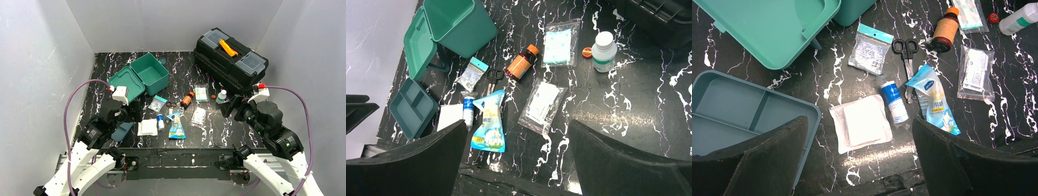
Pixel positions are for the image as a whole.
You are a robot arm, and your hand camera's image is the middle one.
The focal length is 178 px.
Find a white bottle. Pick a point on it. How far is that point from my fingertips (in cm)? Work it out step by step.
Where the fingertips would meet: at (517, 122), depth: about 14.9 cm
White bottle: at (604, 51), depth: about 32.4 cm
Ahead = object depth - fingertip depth = 32.4 - 14.9 = 17.5 cm
Right of the fingertips: about 15.9 cm
Down from the fingertips: about -10.9 cm
Straight-line distance = sqrt(ahead^2 + right^2 + down^2) = sqrt(17.5^2 + 15.9^2 + (-10.9)^2) = 26.0 cm
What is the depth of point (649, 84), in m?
0.349
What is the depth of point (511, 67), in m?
0.454
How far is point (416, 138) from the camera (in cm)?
59.6
